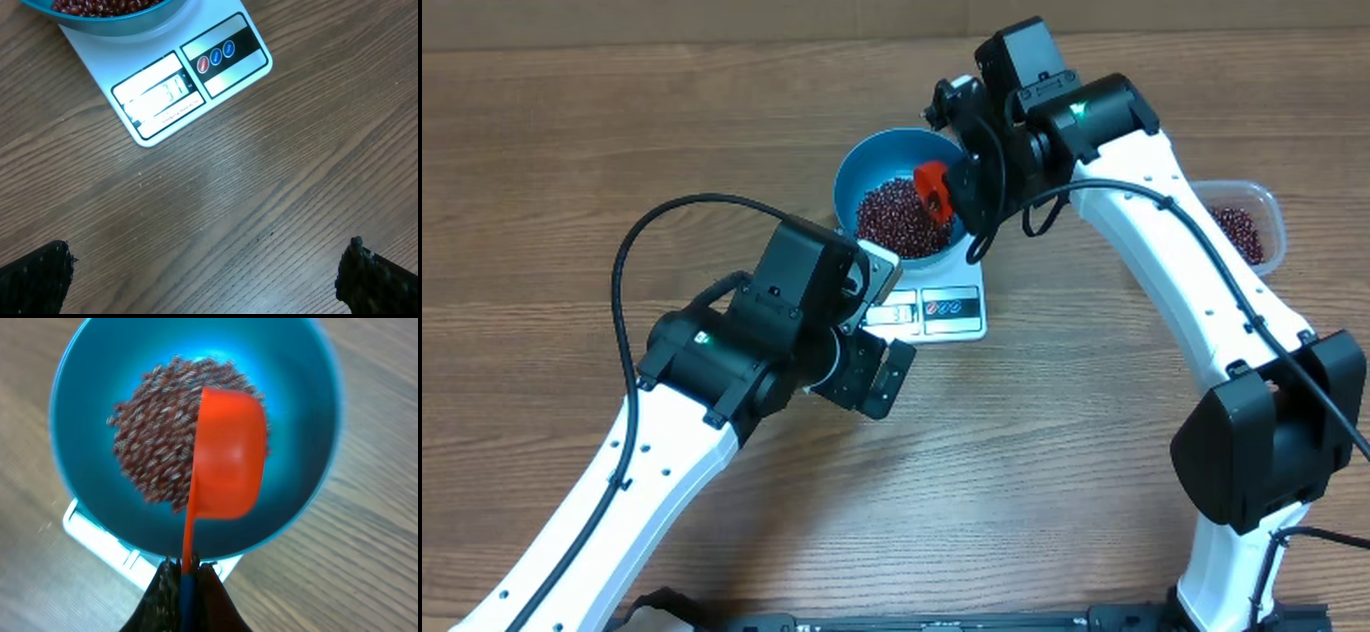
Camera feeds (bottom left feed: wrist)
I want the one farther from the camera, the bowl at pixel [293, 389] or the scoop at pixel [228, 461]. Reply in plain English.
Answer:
That's the bowl.
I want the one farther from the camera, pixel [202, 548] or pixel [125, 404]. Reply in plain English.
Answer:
That's pixel [125, 404].
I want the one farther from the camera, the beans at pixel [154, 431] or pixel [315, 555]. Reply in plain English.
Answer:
That's pixel [315, 555].
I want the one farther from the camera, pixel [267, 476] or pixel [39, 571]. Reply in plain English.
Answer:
That's pixel [39, 571].
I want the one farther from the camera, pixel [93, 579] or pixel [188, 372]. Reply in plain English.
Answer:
That's pixel [93, 579].
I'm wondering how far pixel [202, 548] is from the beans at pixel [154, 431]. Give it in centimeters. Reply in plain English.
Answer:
Looks like 9.5 centimeters.
